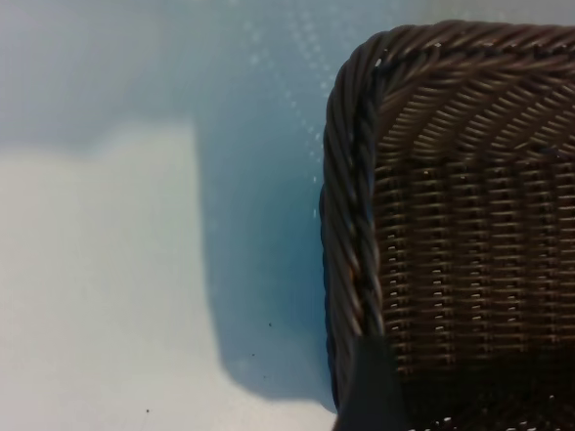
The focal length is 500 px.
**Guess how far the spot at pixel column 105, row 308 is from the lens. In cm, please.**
about 16.3 cm

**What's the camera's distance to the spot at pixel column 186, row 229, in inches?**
about 6.6 in

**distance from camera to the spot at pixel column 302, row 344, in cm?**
about 18.5 cm

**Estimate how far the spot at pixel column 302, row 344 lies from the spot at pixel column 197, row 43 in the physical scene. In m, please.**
about 0.110 m

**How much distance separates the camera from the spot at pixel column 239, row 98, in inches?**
about 6.6 in

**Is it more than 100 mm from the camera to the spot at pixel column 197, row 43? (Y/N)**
Y

